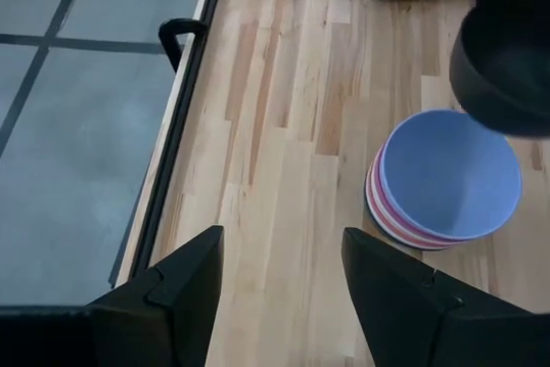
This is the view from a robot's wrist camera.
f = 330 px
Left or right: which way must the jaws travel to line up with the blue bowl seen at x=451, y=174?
right
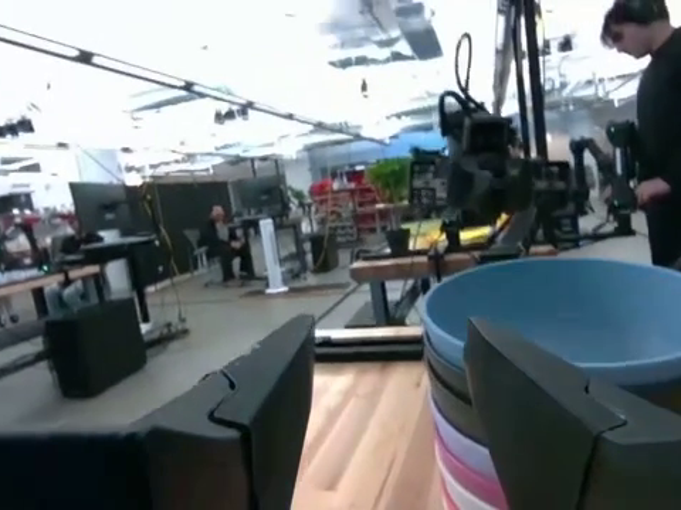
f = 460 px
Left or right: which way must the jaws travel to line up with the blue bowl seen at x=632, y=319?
right
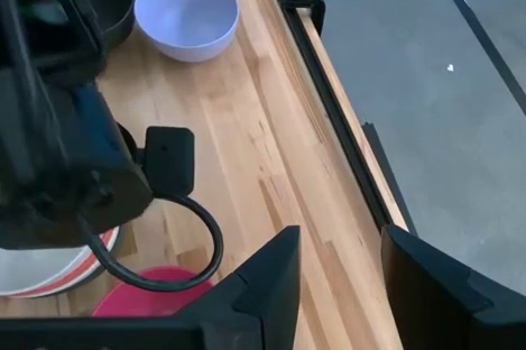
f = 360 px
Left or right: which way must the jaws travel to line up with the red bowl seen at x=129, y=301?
left
